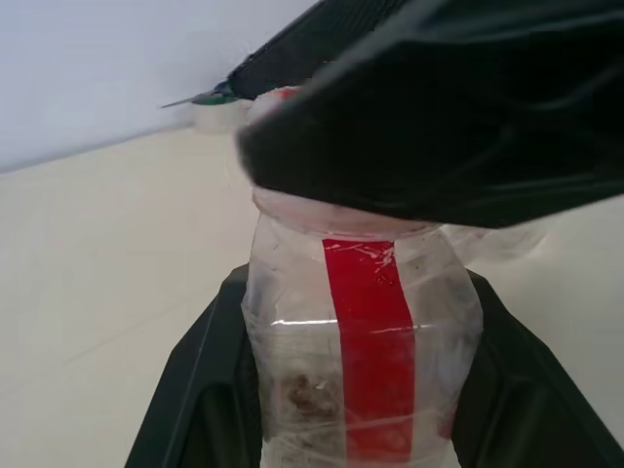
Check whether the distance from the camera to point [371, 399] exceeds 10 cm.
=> no
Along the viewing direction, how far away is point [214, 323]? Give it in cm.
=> Looks like 6.7 cm.
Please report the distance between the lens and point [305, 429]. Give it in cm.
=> 6.6 cm or so.
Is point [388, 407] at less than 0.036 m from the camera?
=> no
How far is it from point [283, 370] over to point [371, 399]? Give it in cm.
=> Roughly 1.5 cm.
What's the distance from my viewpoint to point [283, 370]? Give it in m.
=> 0.062 m from the camera.
